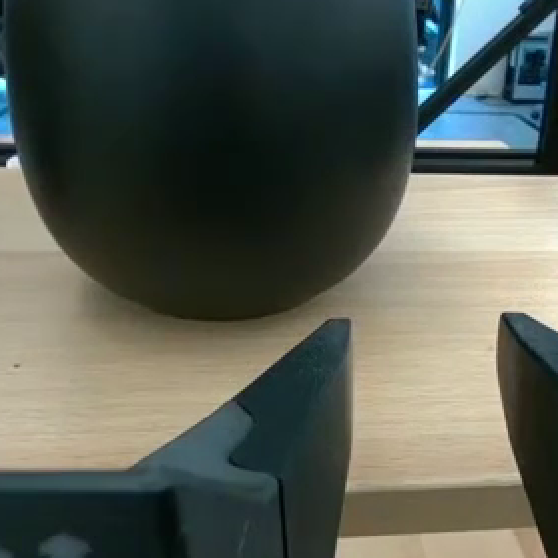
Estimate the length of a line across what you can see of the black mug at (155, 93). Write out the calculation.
Physical size ≈ 9.8 cm
Edges: (10, 93), (417, 93)
Size in the image = 417 - 10 = 407 px
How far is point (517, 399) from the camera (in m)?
0.095
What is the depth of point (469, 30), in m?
4.035
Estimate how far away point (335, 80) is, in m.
0.144
